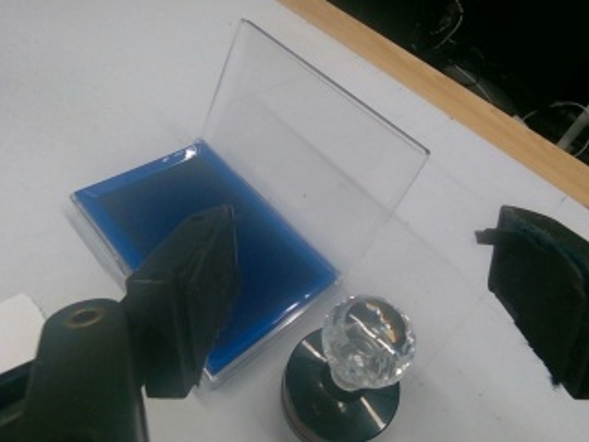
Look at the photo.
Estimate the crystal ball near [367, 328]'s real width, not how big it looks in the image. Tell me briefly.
The physical width of the crystal ball near [367, 328] comes out to 0.033 m.
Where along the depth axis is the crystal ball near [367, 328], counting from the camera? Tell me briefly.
Seen from the camera, the crystal ball near [367, 328] lies at a depth of 0.141 m.
